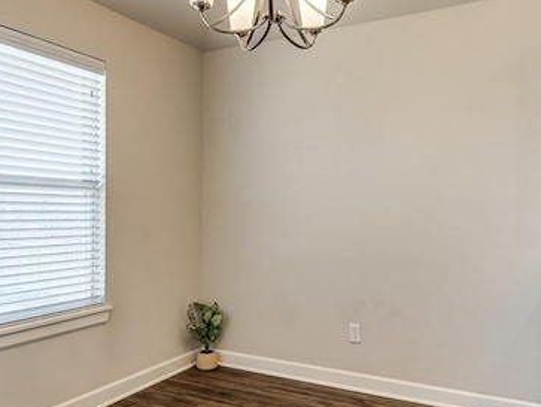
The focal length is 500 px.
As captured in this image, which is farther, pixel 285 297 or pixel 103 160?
pixel 285 297

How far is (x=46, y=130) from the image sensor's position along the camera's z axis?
9.22 ft

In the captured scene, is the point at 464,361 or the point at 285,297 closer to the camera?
the point at 464,361

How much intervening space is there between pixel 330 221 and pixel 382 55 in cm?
119

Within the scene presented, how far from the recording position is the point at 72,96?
9.74 ft

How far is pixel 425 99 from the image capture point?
3.24 metres

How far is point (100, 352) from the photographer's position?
3.14m

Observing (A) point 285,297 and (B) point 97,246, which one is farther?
(A) point 285,297

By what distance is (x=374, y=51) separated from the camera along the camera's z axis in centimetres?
339

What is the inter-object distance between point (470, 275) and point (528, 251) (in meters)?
0.36

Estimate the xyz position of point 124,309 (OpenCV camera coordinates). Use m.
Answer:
(-0.99, 0.71, 3.33)

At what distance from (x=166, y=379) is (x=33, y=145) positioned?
1.92 meters

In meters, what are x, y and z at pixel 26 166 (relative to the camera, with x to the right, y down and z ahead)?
(-1.34, -0.21, 2.68)

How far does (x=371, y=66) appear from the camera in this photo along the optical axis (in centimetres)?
340

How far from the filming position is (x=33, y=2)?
8.85ft

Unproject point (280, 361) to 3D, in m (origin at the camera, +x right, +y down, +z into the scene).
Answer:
(0.08, 1.19, 3.74)

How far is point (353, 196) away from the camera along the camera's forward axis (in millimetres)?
3462

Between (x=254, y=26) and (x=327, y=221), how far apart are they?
6.21ft

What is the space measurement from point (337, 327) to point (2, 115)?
2.50 meters

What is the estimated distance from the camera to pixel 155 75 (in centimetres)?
359

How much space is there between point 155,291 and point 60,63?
1679 millimetres
